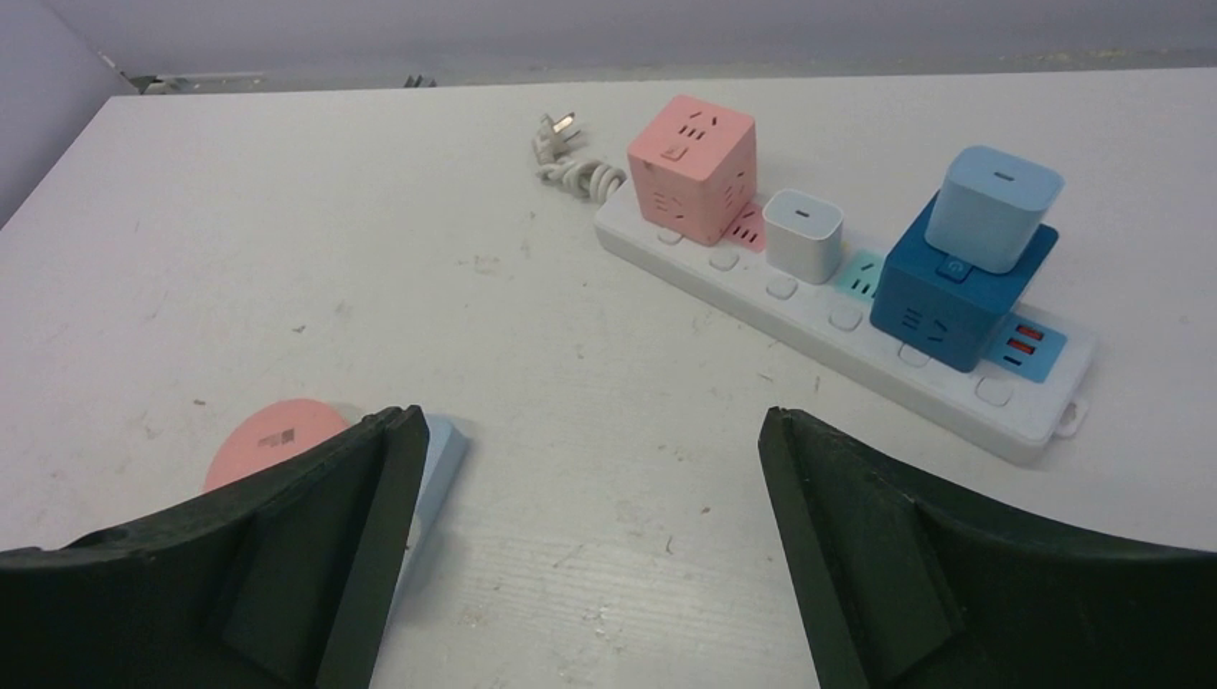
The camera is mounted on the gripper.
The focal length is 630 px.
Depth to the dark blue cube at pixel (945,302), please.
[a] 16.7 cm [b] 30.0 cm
[b]

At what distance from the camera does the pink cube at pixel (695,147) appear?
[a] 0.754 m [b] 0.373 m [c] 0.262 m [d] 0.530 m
[b]

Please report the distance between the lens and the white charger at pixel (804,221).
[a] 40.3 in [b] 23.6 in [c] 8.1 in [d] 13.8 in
[d]

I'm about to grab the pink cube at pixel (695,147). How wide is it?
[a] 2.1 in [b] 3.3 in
[b]

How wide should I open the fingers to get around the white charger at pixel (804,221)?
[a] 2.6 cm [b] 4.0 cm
[b]

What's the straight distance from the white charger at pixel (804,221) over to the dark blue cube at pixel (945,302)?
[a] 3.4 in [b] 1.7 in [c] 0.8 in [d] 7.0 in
[a]

